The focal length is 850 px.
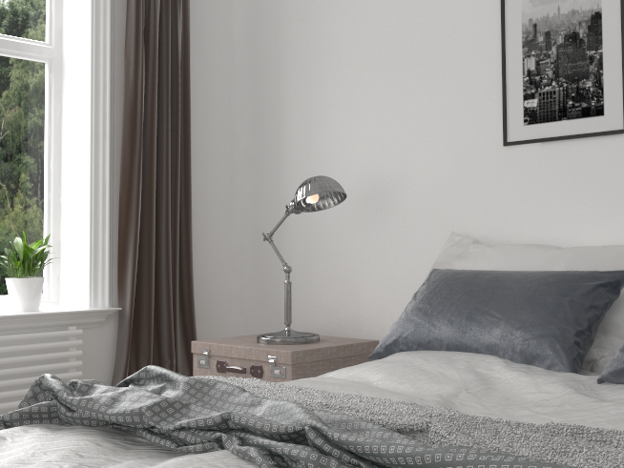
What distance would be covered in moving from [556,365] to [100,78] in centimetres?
272

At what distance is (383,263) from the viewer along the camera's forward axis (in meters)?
3.92

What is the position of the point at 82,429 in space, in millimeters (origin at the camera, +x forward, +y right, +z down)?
(2049, -535, 457)

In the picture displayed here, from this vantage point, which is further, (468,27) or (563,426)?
(468,27)

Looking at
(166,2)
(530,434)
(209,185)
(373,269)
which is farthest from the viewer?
(209,185)

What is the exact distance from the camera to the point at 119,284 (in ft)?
13.7

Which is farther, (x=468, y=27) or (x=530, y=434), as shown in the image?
(x=468, y=27)

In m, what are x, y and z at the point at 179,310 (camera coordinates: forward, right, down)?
(4.41, -0.67, 0.39)

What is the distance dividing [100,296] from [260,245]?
86 cm

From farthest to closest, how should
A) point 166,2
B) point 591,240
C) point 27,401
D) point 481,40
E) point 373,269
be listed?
point 166,2 → point 373,269 → point 481,40 → point 591,240 → point 27,401

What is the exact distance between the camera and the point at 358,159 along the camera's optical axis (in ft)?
13.2

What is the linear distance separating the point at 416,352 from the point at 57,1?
2.76 meters

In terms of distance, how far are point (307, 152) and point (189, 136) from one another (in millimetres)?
626

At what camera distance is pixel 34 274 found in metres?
4.10

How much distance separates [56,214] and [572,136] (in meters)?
2.59

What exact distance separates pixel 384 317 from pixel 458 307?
1093 mm

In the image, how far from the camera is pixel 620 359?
2.34 meters

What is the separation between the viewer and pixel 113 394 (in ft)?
6.70

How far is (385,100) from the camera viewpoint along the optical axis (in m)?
3.91

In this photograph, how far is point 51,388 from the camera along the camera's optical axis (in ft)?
6.98

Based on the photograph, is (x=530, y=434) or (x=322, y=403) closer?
(x=530, y=434)

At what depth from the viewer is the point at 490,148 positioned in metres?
3.49

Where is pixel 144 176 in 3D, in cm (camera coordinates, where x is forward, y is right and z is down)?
(424, -82, -28)
